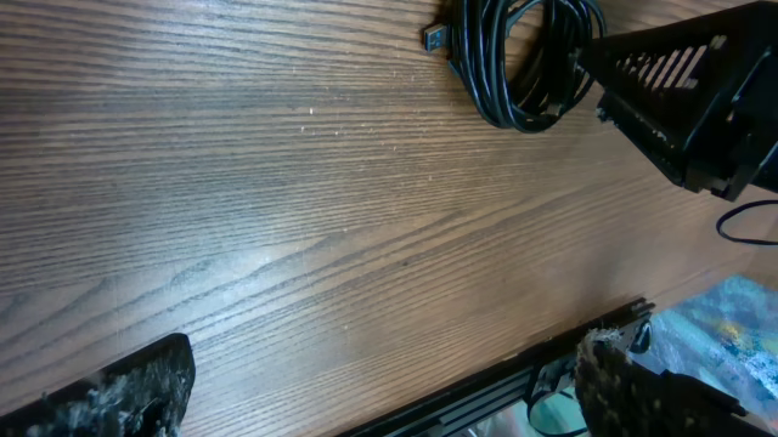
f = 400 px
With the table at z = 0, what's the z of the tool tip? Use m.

0.148 m

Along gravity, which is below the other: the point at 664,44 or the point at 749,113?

the point at 664,44

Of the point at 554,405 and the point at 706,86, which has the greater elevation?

the point at 706,86

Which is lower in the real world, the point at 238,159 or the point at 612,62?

the point at 238,159

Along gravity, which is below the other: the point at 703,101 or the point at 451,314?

the point at 451,314

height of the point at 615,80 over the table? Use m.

0.069 m

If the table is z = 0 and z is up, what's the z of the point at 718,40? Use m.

0.106 m

